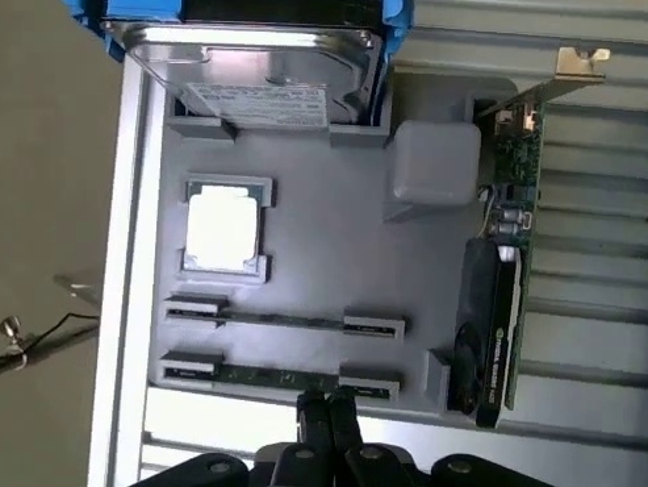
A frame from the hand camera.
Q: distance between the graphics card at x=504, y=290 and the ram at x=262, y=375? Tell me briefly. Approximately 0.148 meters.
Q: distance between the spot at pixel x=185, y=194 and the processor at x=222, y=228? Tell me briefly. Approximately 0.032 meters.
Q: distance between the spot at pixel x=36, y=375 and the spot at pixel x=132, y=179? Tell me briefly. Approximately 1.101 meters.
